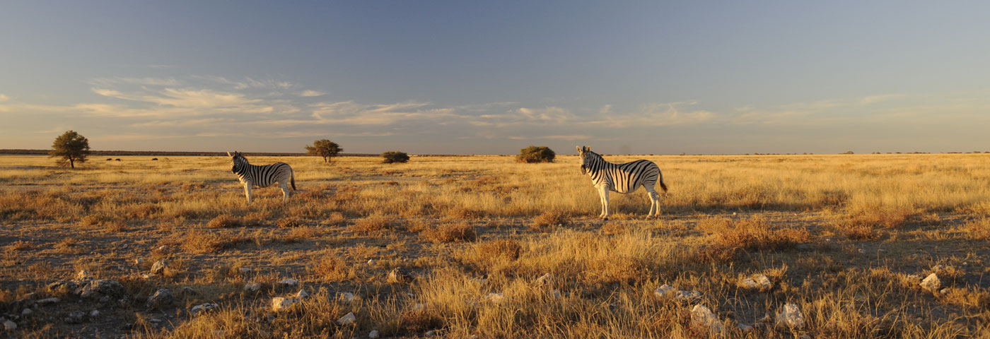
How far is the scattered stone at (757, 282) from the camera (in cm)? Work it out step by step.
Endpoints: (742, 279), (773, 285)
Real span: about 37.5 cm
Apparent span = sqrt((773 - 742)^2 + (285 - 279)^2) = 32 px
Focal length: about 420 px
Depth = focal length * real span / apparent span = 420 * 37.5 / 32 = 492.2 cm
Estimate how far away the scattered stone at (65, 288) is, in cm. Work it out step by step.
Endpoints: (47, 287), (79, 287)
Real span: about 38.2 cm
Apparent span = 79 - 47 = 32 px
Depth = focal length * real span / apparent span = 420 * 38.2 / 32 = 501.4 cm
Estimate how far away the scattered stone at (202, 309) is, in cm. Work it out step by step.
Endpoints: (189, 312), (217, 304)
Real span: about 31.5 cm
Apparent span = sqrt((217 - 189)^2 + (312 - 304)^2) = 29 px
Depth = focal length * real span / apparent span = 420 * 31.5 / 29 = 456.2 cm
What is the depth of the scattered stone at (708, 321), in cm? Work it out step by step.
Endpoints: (690, 310), (725, 329)
Real span: about 35.9 cm
Apparent span = sqrt((725 - 690)^2 + (329 - 310)^2) = 40 px
Depth = focal length * real span / apparent span = 420 * 35.9 / 40 = 376.9 cm
